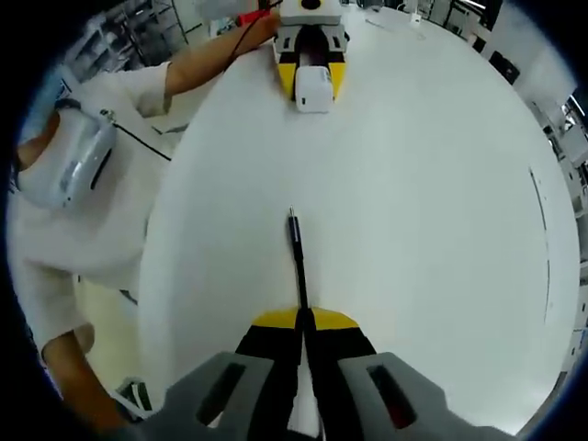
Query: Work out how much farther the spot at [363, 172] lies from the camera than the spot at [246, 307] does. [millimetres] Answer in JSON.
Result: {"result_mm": 29}
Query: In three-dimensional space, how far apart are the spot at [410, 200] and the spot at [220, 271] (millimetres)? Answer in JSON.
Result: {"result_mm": 160}
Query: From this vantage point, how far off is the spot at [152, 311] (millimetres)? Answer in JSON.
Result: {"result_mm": 119}
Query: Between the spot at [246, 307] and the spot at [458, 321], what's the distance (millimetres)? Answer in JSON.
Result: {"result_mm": 175}
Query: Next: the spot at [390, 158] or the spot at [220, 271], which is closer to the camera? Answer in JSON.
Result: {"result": "spot at [220, 271]"}
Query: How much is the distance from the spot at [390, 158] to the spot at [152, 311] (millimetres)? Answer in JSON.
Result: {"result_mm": 255}
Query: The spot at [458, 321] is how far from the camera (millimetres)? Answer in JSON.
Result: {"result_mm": 111}
